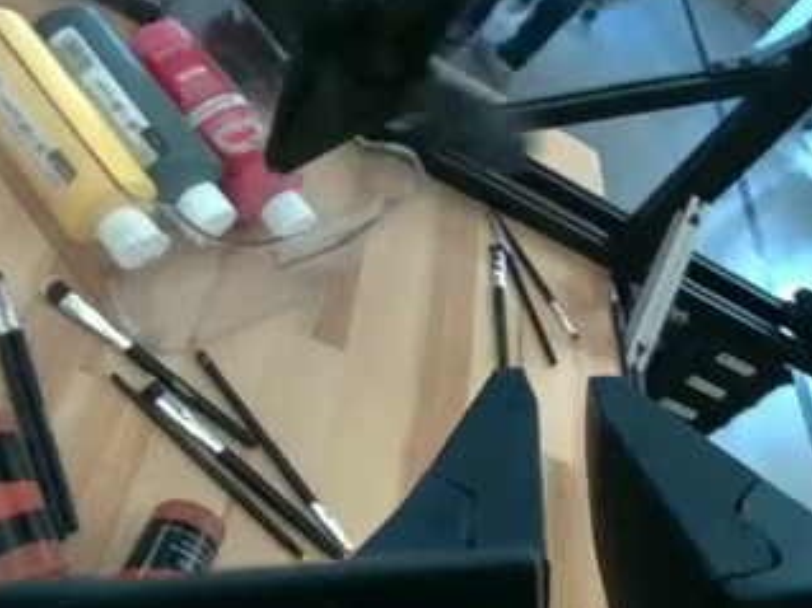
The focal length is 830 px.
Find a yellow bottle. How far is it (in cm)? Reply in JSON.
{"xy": [57, 138], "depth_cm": 43.6}
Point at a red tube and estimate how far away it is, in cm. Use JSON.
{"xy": [182, 64], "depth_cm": 51.1}
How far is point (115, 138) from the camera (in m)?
0.449
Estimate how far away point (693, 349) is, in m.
0.814
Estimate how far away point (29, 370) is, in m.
0.386
